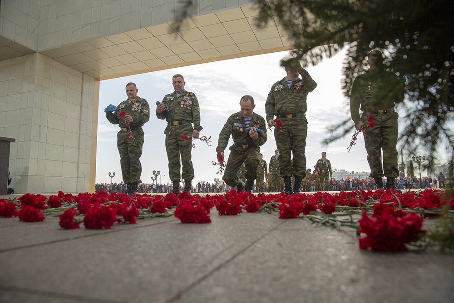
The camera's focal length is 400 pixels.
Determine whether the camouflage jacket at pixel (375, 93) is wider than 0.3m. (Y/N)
Y
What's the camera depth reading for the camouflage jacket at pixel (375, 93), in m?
4.55
